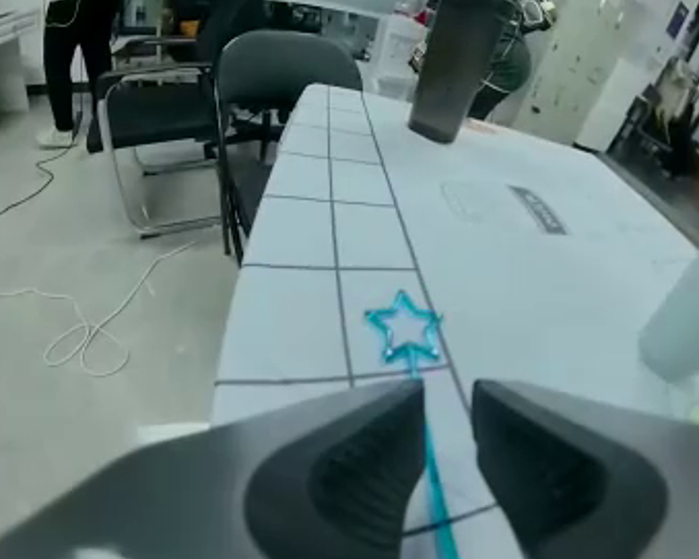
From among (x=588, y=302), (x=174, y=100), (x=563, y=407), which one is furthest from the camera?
(x=174, y=100)

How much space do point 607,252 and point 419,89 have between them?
29.7 cm

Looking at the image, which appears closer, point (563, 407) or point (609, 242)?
point (563, 407)

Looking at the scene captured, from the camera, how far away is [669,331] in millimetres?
141

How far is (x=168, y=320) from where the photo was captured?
1.00 meters

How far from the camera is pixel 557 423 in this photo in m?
0.06

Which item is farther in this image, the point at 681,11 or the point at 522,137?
the point at 681,11

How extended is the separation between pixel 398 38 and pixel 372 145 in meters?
1.99

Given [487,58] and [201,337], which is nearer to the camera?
[487,58]

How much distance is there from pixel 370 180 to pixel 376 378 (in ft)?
0.59

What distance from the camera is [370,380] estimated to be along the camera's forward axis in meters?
0.15

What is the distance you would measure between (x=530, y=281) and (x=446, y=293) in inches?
2.98

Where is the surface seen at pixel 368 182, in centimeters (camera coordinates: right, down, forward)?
(1.4, -8.5, 26.7)

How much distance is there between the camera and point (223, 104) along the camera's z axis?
0.75 meters

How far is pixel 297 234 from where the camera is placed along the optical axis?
0.21 meters

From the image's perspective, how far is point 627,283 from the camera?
21.8 centimetres

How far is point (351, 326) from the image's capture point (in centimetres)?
16.9

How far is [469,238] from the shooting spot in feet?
0.77

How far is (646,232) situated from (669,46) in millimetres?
4257

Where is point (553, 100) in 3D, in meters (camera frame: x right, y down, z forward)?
(1.664, -1.514, 1.948)

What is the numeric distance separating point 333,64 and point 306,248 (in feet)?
2.83

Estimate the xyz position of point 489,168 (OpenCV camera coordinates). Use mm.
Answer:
(167, -136, 335)

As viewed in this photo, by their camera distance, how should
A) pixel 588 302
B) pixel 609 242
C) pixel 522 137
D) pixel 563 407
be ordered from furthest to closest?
pixel 522 137
pixel 609 242
pixel 588 302
pixel 563 407
